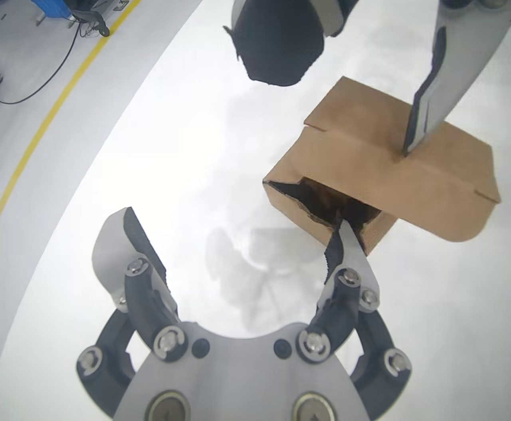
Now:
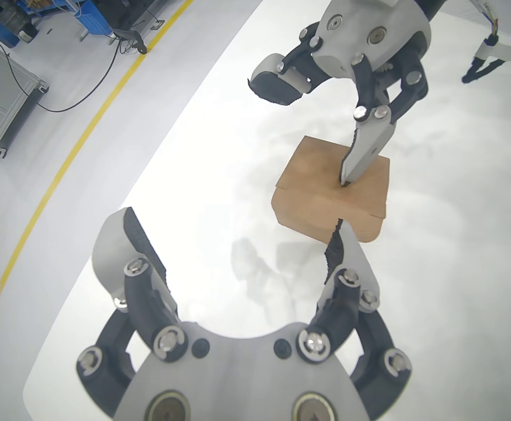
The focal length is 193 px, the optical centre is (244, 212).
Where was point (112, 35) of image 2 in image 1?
[72, 17]
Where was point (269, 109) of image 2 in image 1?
[246, 83]
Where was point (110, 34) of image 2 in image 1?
[69, 16]
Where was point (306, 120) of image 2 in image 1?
[290, 94]
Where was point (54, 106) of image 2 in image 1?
[9, 98]
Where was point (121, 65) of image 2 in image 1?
[82, 49]
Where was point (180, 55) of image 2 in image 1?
[147, 36]
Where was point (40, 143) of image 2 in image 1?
out of view
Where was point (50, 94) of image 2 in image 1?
[5, 85]
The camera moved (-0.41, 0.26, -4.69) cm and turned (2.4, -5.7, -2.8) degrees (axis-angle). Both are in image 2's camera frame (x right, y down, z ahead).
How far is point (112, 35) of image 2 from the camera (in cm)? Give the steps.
In image 1: (72, 17)
Lens distortion: too large to triangulate
Depth by eye ≈ 175.8 cm
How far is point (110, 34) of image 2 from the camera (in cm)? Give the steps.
In image 1: (69, 16)
Lens distortion: too large to triangulate
Depth by eye ≈ 177.5 cm
